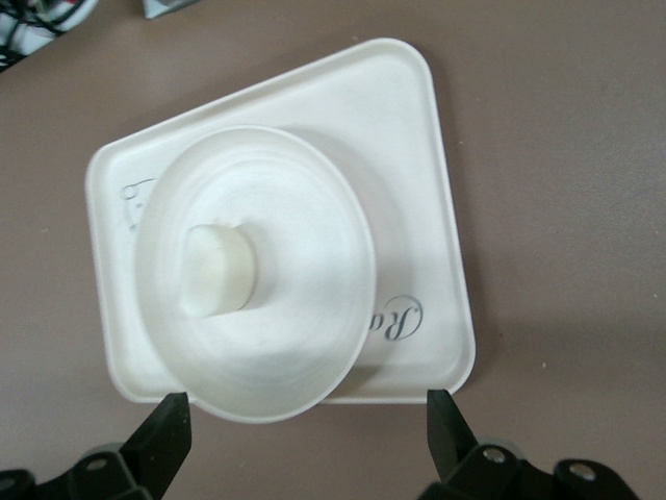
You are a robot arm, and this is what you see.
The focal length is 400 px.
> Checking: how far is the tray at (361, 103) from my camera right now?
25.9 cm
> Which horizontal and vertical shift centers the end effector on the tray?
Right: 2.9 cm and up: 14.3 cm
